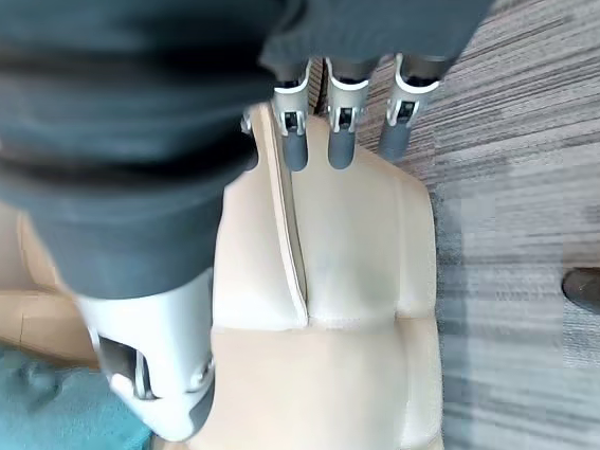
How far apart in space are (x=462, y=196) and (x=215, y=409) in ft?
1.844

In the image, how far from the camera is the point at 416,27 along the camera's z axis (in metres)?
0.072

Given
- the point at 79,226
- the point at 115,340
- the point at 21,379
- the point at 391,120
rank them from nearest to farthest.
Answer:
the point at 79,226, the point at 115,340, the point at 391,120, the point at 21,379

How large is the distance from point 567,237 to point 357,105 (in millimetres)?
583

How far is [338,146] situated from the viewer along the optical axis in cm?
16.7

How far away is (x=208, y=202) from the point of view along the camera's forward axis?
61mm

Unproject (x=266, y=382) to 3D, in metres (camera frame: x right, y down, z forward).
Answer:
(-0.041, 0.189, 0.393)

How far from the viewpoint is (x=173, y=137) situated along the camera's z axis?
0.049 metres

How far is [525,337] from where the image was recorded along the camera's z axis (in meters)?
0.584

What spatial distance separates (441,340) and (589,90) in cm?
48.1

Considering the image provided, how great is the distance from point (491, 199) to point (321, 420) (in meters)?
0.490

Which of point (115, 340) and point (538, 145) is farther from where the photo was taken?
point (538, 145)

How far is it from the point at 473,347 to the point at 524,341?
7.9 cm

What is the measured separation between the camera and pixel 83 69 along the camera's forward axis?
4.0 centimetres

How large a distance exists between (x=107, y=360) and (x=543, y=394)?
2.290 feet

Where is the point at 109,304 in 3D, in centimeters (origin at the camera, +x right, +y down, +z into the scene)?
(-3.7, 1.5, 6.2)

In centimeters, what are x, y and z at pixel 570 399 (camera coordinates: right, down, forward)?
(42.1, 27.3, 54.0)

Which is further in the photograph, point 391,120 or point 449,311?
point 449,311

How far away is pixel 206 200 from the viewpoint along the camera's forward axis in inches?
2.37

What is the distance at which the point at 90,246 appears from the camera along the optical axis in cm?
5.3

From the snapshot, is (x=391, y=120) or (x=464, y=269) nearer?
(x=391, y=120)

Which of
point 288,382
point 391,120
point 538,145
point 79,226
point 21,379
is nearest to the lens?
point 79,226

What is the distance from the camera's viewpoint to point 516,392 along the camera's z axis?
58.3cm
